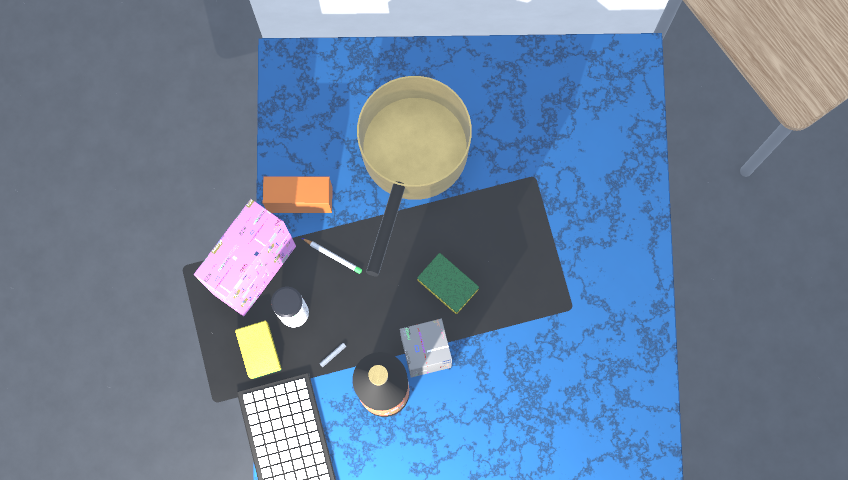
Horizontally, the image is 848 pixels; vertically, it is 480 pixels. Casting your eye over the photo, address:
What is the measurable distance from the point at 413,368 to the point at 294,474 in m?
0.291

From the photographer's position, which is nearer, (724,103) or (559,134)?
(559,134)

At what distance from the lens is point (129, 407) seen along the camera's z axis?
329.1 centimetres

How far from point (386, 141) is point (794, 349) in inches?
51.58

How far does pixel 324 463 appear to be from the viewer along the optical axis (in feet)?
7.890

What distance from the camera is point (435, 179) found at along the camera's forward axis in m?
2.512

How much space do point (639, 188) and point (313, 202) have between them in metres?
0.590

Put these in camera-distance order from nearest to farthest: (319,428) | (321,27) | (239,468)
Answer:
(319,428), (321,27), (239,468)

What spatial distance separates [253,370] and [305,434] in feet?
0.470

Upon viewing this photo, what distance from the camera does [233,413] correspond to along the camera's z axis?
10.785ft

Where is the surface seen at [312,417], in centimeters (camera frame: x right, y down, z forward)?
(-19.4, 30.9, 241.7)

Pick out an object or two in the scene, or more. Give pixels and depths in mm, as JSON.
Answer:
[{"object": "can", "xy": [290, 306], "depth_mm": 2337}]

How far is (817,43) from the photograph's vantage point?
297.7cm

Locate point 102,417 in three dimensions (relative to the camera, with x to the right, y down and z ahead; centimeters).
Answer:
(-76.1, 42.0, 328.7)

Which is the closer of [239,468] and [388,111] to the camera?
[388,111]

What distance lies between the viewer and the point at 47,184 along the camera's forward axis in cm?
339.7

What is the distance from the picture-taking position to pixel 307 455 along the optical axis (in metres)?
2.408

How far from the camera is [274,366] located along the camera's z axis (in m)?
2.415
